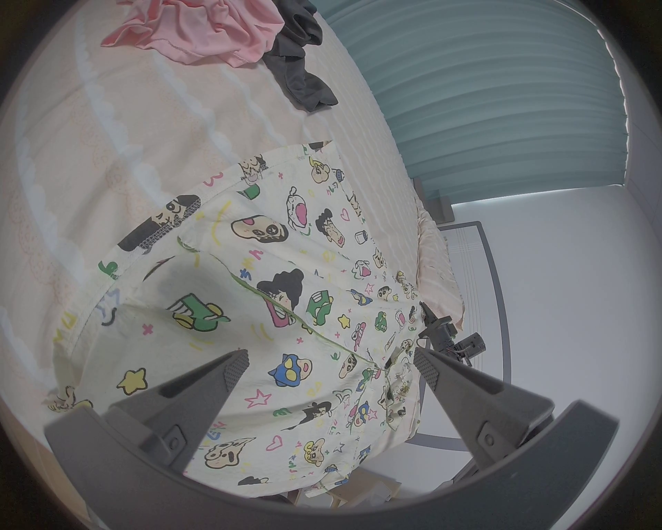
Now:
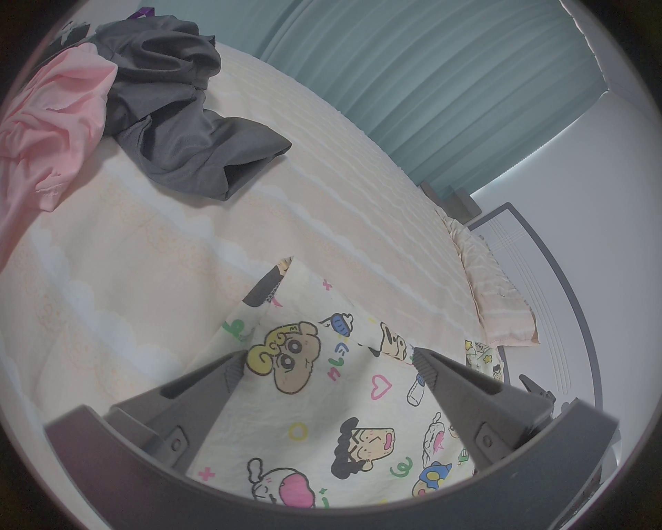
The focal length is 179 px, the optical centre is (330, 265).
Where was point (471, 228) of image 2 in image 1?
[439, 228]
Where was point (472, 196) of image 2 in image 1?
[452, 206]
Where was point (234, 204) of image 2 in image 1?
[309, 116]
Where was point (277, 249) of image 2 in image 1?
[321, 141]
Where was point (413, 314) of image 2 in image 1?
[369, 215]
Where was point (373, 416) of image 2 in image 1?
[338, 224]
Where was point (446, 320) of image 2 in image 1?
[389, 243]
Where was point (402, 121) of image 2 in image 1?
[419, 120]
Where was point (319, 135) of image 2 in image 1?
[350, 104]
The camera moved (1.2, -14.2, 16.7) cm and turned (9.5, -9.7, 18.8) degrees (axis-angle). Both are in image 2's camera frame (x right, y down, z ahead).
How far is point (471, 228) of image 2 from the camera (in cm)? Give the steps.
Match in image 1: (439, 228)
Lens distortion: too large to triangulate
Depth ≈ 104.5 cm
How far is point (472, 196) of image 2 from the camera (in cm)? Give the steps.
Match in image 1: (452, 206)
Lens distortion: too large to triangulate
Depth ≈ 116.2 cm
